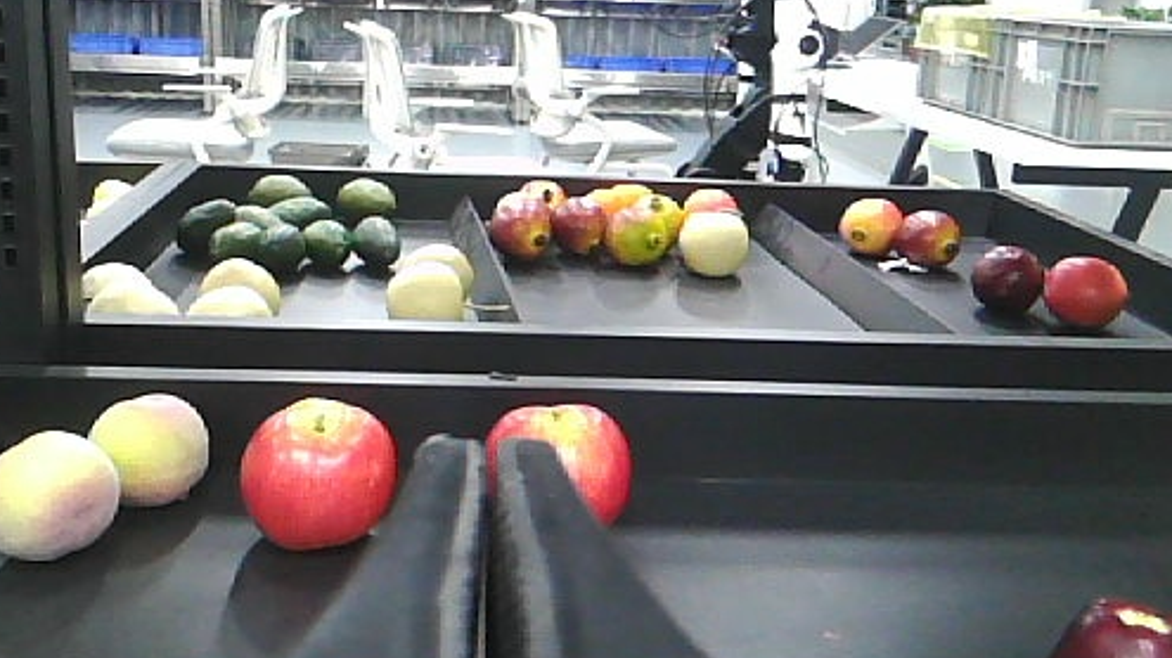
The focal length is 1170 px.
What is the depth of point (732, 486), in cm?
85.5
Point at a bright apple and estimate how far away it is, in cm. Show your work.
Pixel: (320, 457)
Edge pixels: (240, 473), (396, 473)
Apparent size = 396 - 240 = 156 px
True size ≈ 9.7 cm
Distance = focal length * true size / apparent size = 1170 * 9.7 / 156 = 72.8 cm
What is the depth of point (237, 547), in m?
0.74
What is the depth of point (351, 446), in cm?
72.7
